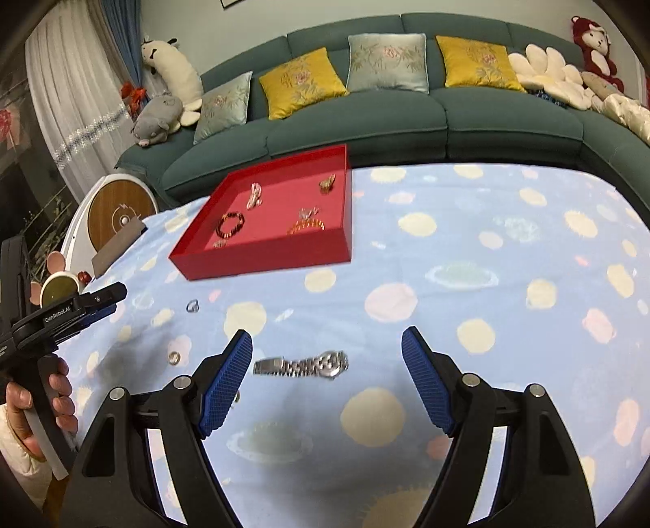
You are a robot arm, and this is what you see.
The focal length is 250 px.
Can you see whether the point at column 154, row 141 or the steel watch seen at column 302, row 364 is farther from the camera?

The point at column 154, row 141

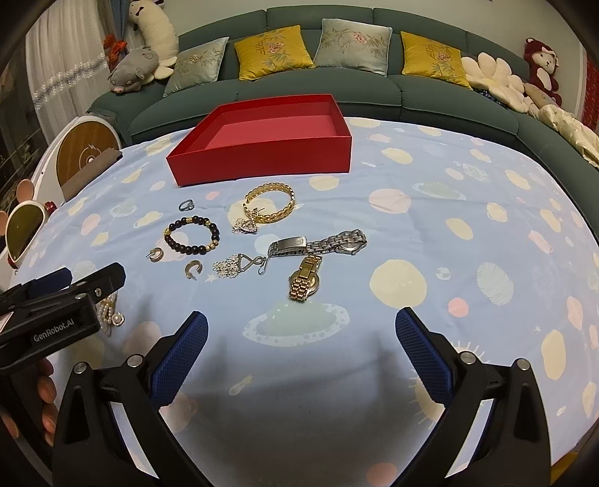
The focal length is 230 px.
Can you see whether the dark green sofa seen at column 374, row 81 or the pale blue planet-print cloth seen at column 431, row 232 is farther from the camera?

The dark green sofa

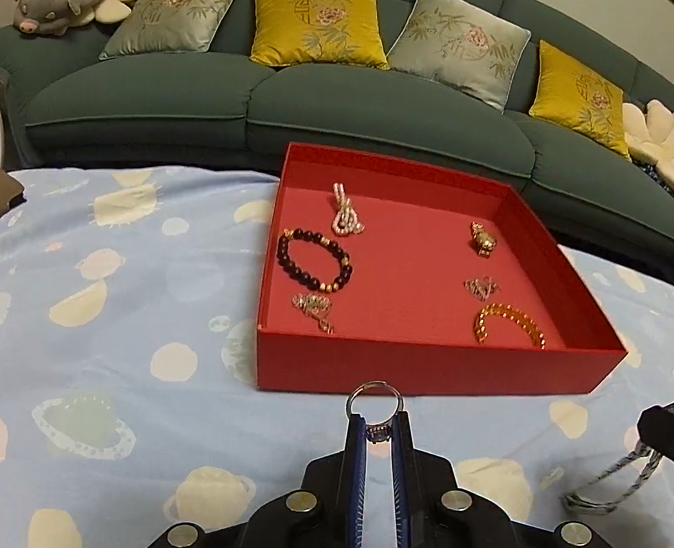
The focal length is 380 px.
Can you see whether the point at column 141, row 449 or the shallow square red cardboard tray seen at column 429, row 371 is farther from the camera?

The shallow square red cardboard tray seen at column 429, row 371

